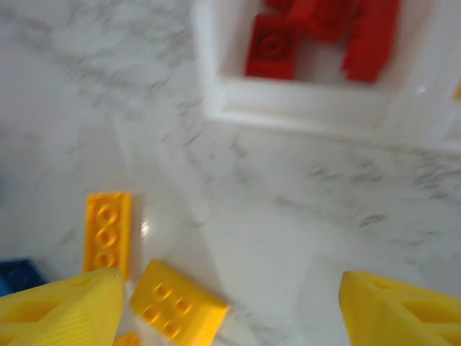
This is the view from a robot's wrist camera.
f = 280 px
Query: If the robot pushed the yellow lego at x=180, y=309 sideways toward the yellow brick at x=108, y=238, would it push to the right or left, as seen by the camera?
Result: Left
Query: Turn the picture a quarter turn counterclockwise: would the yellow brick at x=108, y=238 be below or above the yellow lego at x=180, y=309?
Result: Below
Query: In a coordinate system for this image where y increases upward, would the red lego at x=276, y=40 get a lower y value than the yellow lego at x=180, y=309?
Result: No
